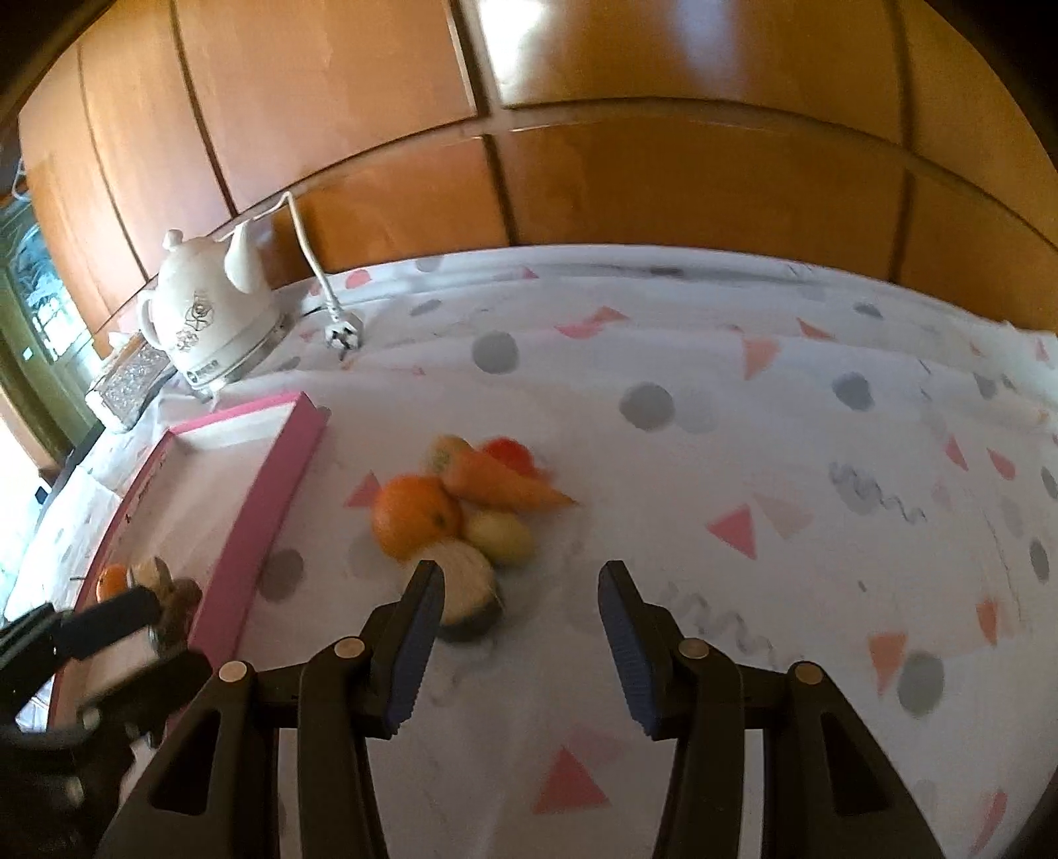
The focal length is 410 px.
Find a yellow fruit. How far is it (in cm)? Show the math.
Position in the image: (497, 535)
Endpoints: (473, 514), (529, 560)
Apparent size = √((529 - 473)² + (560 - 514)²) = 72 px
True size ≈ 2.9 cm
Depth = focal length × true size / apparent size = 410 × 2.9 / 72 = 16.5 cm
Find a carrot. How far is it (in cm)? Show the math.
Position in the image: (468, 472)
Endpoints: (486, 506), (507, 467)
Apparent size = √((507 - 486)² + (506 - 467)²) = 44 px
True size ≈ 1.8 cm
Depth = focal length × true size / apparent size = 410 × 1.8 / 44 = 16.8 cm
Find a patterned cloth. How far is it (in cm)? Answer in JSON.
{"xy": [817, 463], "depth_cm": 16.8}
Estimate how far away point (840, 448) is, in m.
0.169
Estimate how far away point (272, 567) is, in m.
0.179
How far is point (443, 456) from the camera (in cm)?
19.1
